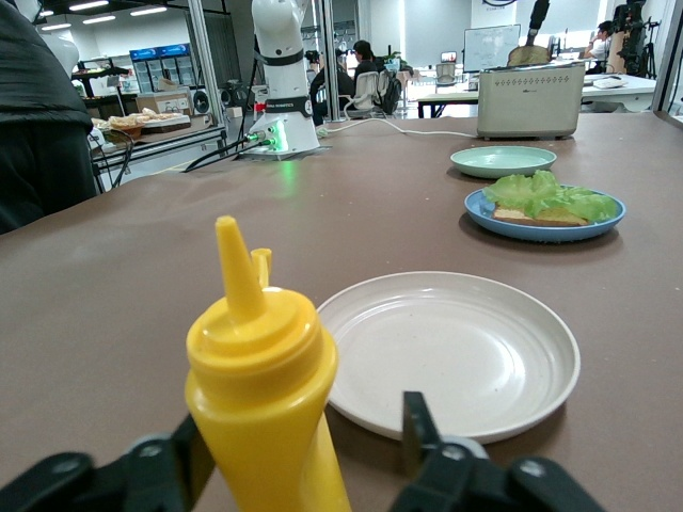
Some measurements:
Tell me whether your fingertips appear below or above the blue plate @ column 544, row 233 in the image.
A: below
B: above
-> A
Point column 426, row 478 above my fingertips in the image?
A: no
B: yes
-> A
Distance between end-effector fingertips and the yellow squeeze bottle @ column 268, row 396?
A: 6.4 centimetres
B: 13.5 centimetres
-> A
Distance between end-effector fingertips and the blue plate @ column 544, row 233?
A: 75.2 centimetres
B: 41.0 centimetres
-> B
